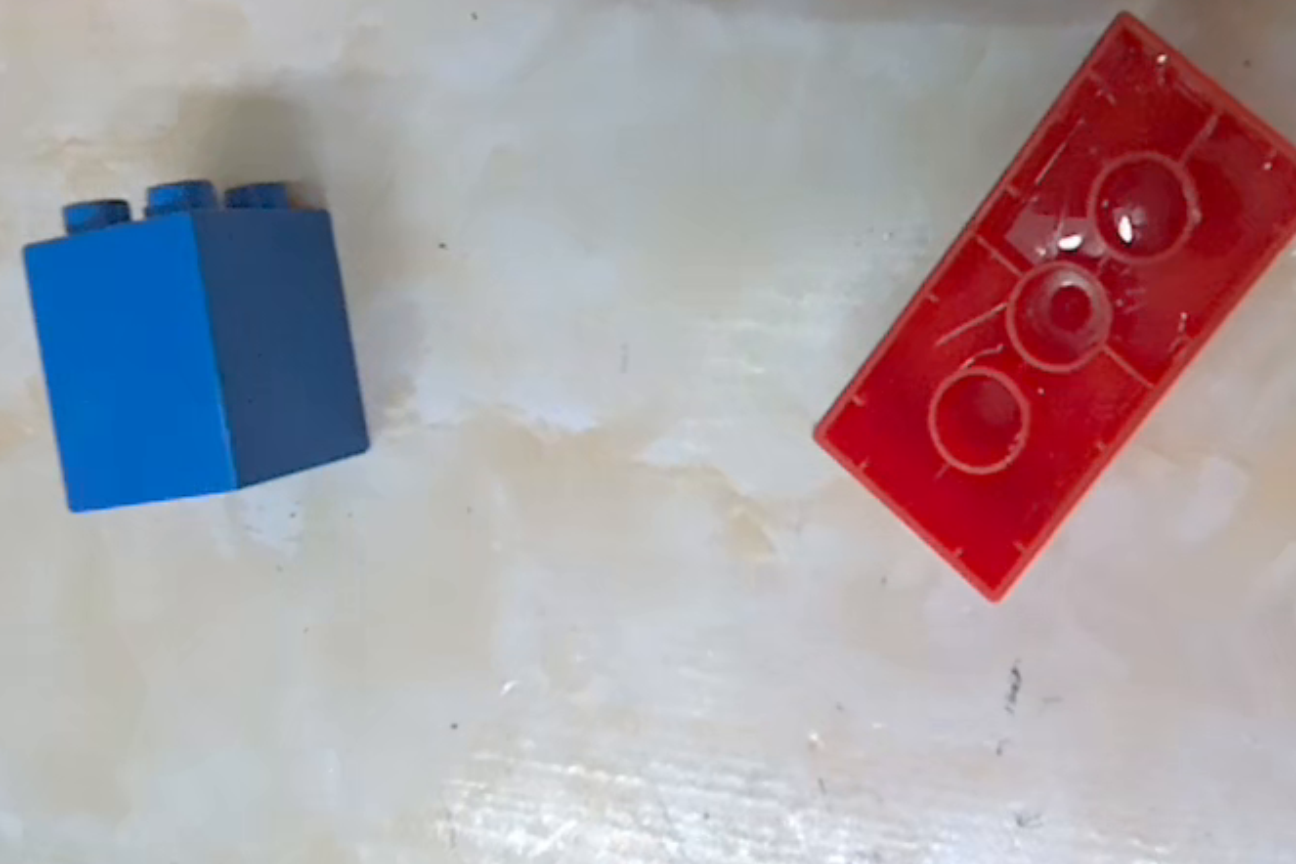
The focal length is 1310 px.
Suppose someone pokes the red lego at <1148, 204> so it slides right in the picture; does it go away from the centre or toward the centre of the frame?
Away from the centre

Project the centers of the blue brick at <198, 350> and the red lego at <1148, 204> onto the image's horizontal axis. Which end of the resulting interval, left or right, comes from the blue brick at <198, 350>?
Left

